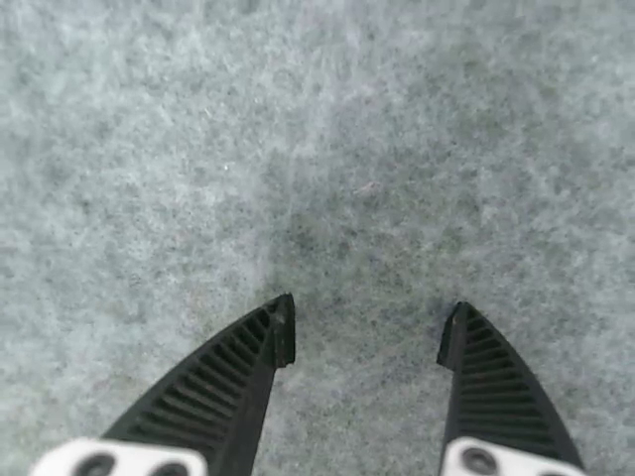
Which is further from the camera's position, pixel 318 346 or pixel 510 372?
pixel 318 346

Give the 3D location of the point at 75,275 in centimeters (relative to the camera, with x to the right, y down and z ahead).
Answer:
(-7.1, 1.0, 12.6)

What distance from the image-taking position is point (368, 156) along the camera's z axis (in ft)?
0.39

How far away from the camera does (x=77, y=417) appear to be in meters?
0.13

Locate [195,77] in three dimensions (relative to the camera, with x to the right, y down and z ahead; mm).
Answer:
(-36, -43, 120)

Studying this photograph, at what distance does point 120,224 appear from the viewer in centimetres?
12.5

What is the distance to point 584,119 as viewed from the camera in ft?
0.38

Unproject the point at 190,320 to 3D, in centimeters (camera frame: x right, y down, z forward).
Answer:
(-3.9, 2.3, 12.6)

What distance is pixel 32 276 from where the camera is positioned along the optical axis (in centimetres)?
12.7

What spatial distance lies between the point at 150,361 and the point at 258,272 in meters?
0.04

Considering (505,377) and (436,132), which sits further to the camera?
(436,132)

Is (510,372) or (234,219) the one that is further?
(234,219)

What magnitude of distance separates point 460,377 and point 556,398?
0.05m

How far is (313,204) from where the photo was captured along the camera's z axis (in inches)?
4.78

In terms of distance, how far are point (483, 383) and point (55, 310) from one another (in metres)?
0.12

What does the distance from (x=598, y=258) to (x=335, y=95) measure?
0.08 meters

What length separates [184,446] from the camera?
0.08m

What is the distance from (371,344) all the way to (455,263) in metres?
0.03

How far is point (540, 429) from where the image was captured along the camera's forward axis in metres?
0.08

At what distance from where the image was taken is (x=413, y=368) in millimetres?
126

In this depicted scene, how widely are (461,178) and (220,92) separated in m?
0.07
